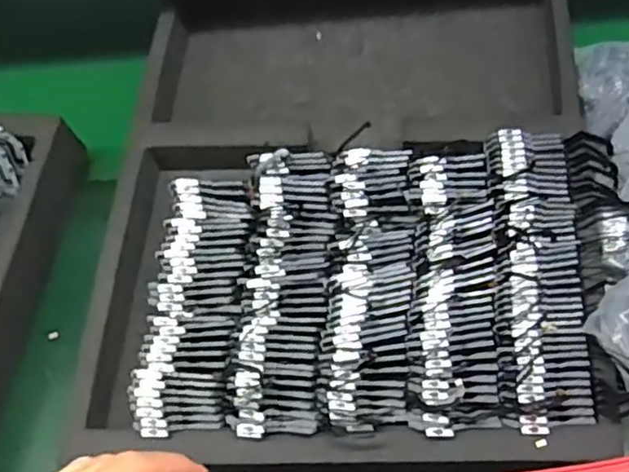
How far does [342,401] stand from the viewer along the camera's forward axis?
13.19 inches

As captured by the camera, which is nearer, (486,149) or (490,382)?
(490,382)

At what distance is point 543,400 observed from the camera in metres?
0.31

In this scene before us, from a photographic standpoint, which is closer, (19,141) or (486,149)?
(486,149)

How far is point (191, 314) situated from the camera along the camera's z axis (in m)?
0.39

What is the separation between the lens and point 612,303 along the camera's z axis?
296mm

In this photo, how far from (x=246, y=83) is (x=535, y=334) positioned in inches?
11.31

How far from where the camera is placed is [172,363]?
0.36 meters

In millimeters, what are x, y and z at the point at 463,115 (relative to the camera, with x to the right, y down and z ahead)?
(106, -81, 449)

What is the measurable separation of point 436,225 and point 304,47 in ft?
0.69

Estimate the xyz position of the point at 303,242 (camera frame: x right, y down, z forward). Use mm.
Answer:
(-3, 6, 400)

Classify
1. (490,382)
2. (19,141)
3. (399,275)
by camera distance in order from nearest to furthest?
(490,382), (399,275), (19,141)

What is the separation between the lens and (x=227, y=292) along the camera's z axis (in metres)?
0.39

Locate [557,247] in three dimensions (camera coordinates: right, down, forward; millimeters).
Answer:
(142, 7, 356)

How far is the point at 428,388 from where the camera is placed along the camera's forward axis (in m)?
0.33

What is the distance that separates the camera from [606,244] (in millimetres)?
365

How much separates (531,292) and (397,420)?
0.333ft

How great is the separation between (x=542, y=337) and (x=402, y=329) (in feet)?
0.25

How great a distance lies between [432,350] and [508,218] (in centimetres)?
9.3

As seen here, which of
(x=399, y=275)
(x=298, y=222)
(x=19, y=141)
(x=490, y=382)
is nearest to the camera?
(x=490, y=382)

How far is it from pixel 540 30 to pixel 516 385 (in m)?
0.28

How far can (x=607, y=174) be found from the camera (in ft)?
1.22
